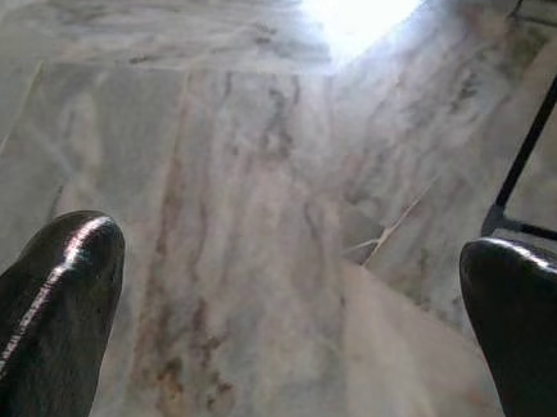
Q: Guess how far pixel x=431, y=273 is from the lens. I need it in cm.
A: 88.2 cm
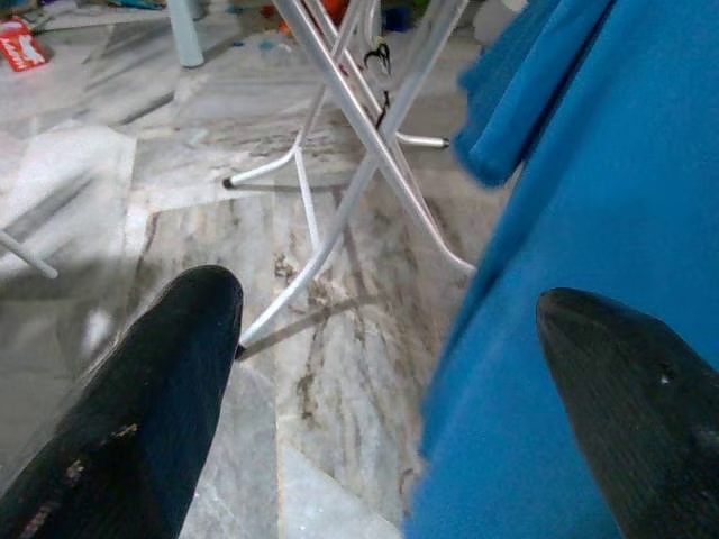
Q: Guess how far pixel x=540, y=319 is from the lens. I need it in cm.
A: 9.7 cm
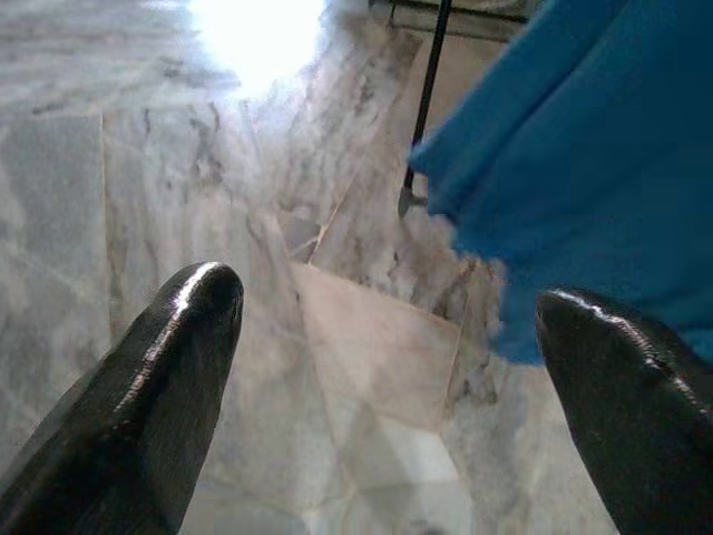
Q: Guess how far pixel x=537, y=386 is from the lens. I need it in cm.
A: 81.3 cm
